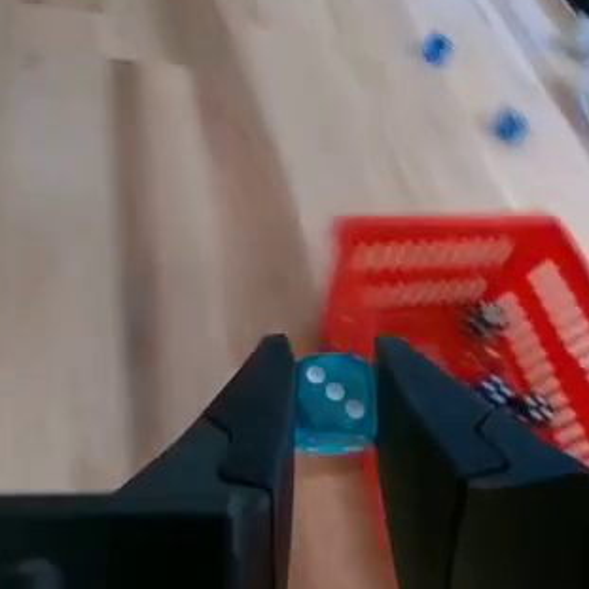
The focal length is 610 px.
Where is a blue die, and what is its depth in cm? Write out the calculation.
Position in the image: (332, 400)
Edge pixels: (334, 455), (339, 353)
Span in pixels = √((339 - 334)² + (455 - 353)²) = 102 px
Real span ≈ 1.6 cm
Distance from the camera = focal length · real span / span in pixels = 610 · 1.6 / 102 = 9.6 cm
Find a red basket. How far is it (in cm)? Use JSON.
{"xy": [542, 358], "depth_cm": 26.5}
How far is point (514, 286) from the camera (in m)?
0.278
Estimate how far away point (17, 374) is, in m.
0.216
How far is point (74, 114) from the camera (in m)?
0.297
